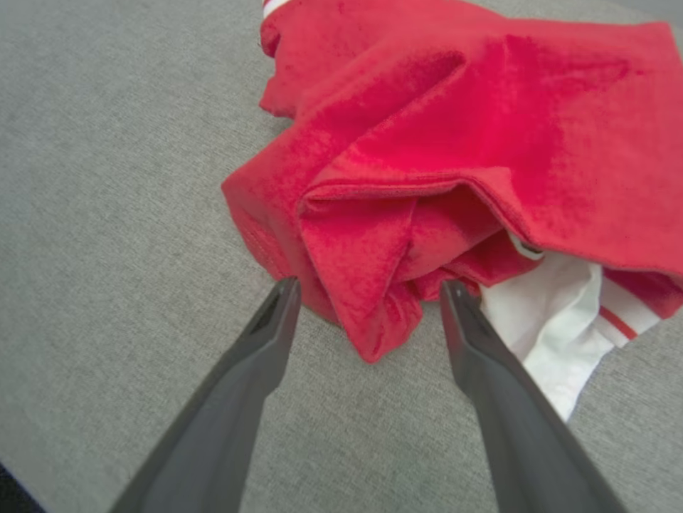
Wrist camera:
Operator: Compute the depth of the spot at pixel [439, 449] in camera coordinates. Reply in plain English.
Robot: From the look of it, the spot at pixel [439, 449] is 5.2 inches from the camera.
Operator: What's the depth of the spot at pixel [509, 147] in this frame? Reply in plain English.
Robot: The distance between the lens and the spot at pixel [509, 147] is 4.0 inches.
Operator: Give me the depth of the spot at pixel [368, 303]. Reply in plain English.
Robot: The z-distance from the camera to the spot at pixel [368, 303] is 4.1 inches.
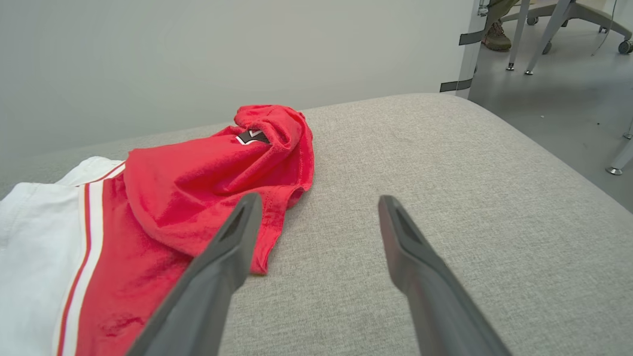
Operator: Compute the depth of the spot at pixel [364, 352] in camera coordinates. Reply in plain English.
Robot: From the look of it, the spot at pixel [364, 352] is 6.5 inches from the camera.
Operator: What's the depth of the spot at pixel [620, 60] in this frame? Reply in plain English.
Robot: The distance between the lens and the spot at pixel [620, 60] is 53.3 inches.
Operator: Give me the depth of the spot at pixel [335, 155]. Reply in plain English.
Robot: The z-distance from the camera to the spot at pixel [335, 155] is 12.4 inches.
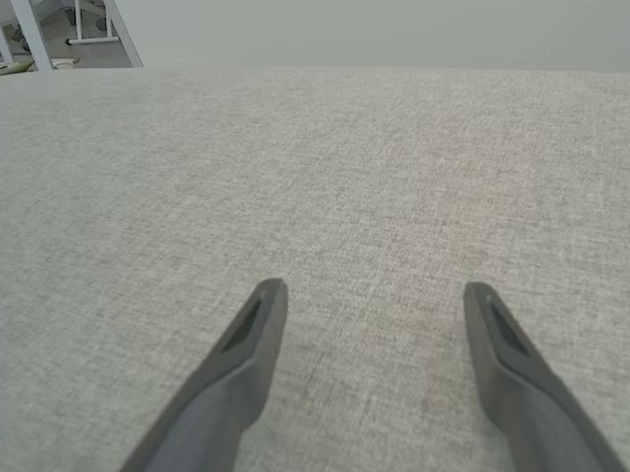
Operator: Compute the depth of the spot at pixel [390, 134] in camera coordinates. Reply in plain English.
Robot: From the look of it, the spot at pixel [390, 134] is 7.6 inches from the camera.
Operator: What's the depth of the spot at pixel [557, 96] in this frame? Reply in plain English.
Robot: The distance between the lens and the spot at pixel [557, 96] is 7.8 inches.
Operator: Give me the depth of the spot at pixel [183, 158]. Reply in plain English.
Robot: The z-distance from the camera to the spot at pixel [183, 158] is 8.2 inches.
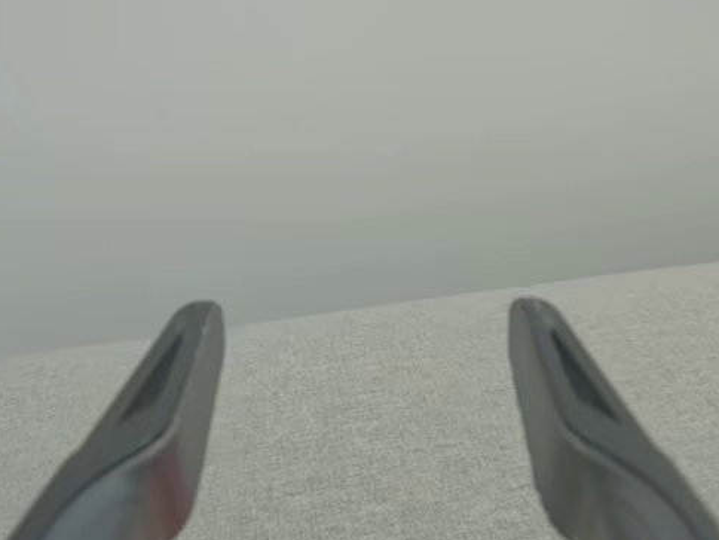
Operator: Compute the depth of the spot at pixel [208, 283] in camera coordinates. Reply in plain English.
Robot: From the look of it, the spot at pixel [208, 283] is 24.9 inches from the camera.
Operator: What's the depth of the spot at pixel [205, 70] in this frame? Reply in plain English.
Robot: The distance between the lens and the spot at pixel [205, 70] is 20.6 inches.
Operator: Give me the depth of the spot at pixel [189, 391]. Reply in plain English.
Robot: The z-distance from the camera to the spot at pixel [189, 391] is 3.4 inches.
